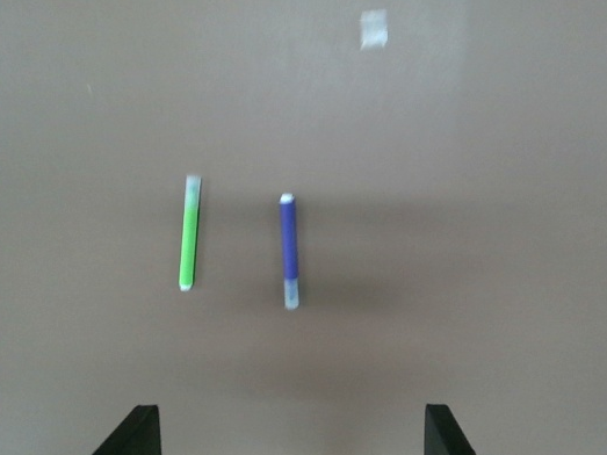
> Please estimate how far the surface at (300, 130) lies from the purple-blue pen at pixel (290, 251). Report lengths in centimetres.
About 13.2 cm
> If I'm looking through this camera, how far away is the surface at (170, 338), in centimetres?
About 55.2 cm
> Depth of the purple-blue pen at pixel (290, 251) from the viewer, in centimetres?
About 50.5 cm
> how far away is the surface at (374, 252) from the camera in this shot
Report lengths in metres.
About 0.505 m
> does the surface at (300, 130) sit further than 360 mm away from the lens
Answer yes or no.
Yes
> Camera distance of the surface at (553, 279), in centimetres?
About 49.5 cm
